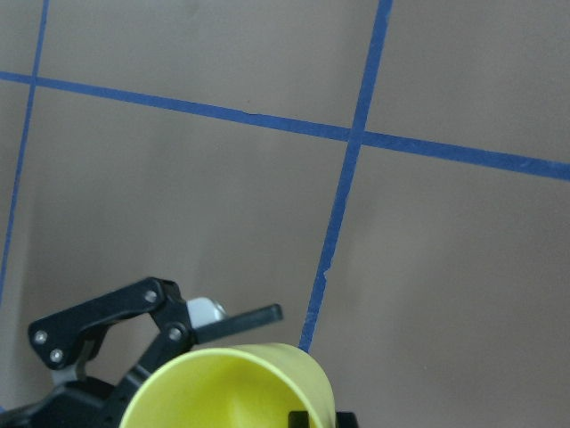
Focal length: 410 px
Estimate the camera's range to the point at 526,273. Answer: 25.4 cm.
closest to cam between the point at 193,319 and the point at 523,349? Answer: The point at 193,319.
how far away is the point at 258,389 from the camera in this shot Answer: 20.4 cm.
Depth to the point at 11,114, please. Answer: 49.8 cm.
